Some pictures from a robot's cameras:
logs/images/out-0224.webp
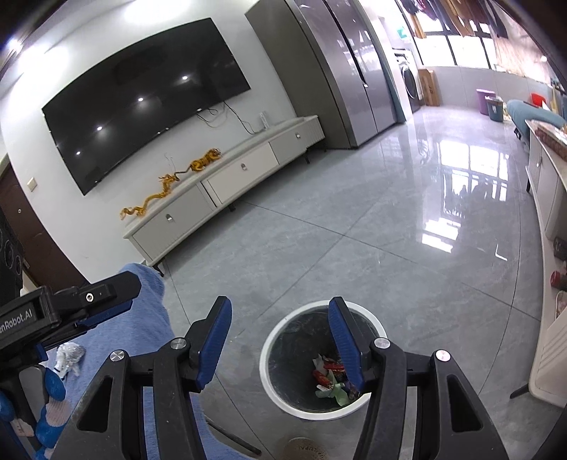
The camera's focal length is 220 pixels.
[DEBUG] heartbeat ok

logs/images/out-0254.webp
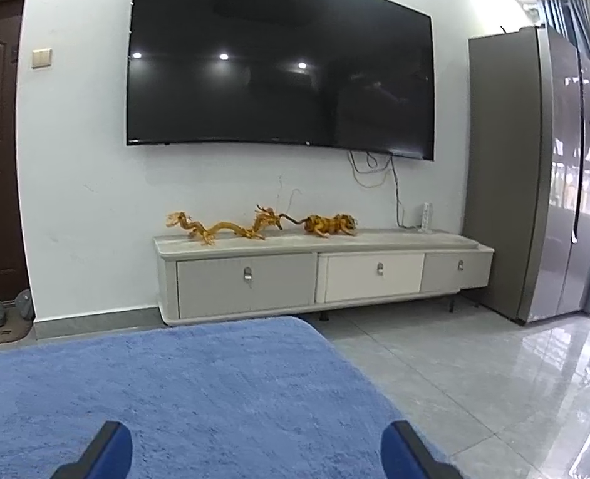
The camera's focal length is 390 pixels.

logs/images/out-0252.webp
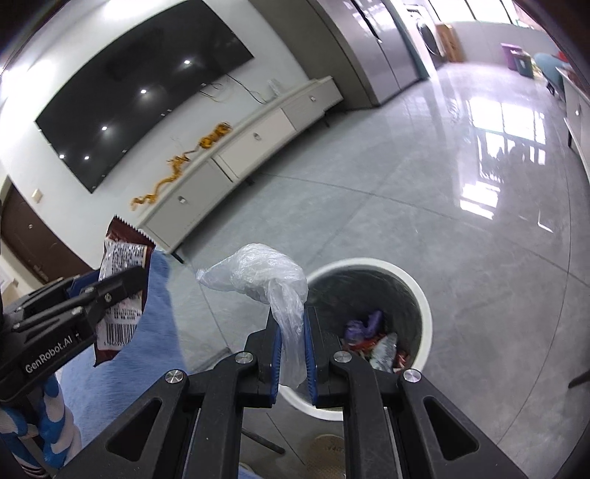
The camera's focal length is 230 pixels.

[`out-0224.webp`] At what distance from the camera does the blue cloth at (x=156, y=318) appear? 41.0 cm.
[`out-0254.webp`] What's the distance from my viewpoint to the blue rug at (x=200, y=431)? 34.7 cm.
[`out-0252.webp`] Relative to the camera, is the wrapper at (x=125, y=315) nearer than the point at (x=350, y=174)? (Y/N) Y.
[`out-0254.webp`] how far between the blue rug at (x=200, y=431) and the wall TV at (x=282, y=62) 163.4 cm.
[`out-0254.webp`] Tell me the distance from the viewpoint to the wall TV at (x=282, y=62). 163.1 cm.
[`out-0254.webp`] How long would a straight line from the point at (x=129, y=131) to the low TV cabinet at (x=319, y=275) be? 100.3 cm.
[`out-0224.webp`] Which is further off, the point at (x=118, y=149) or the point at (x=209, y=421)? The point at (x=118, y=149).
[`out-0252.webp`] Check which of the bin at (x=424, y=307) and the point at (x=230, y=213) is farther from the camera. The point at (x=230, y=213).
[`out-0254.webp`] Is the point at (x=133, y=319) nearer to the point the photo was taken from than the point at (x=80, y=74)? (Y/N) N.
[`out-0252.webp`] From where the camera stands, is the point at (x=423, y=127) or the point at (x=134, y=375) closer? The point at (x=134, y=375).
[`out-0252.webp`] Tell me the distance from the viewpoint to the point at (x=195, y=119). 133.0 cm.
